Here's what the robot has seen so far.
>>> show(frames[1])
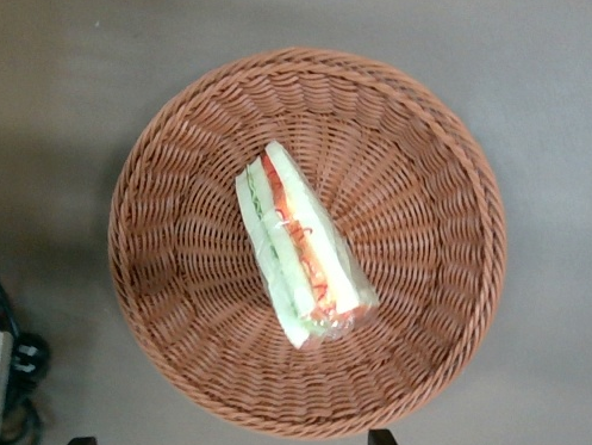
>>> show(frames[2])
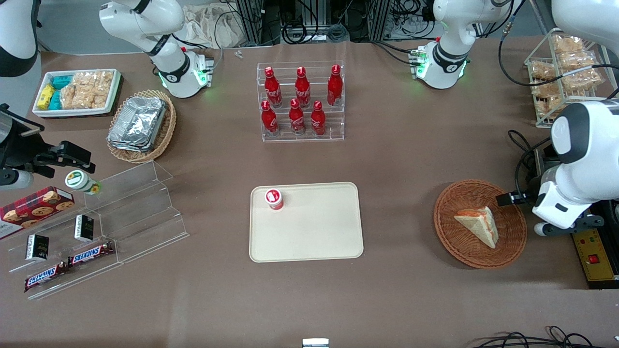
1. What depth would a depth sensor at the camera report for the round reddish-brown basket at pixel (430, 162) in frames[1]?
33.9 cm, roughly.
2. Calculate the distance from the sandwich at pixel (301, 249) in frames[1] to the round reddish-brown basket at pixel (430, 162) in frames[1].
Somewhere around 12.6 cm.
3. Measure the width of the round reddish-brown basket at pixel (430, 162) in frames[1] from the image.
Looks like 28.6 cm.
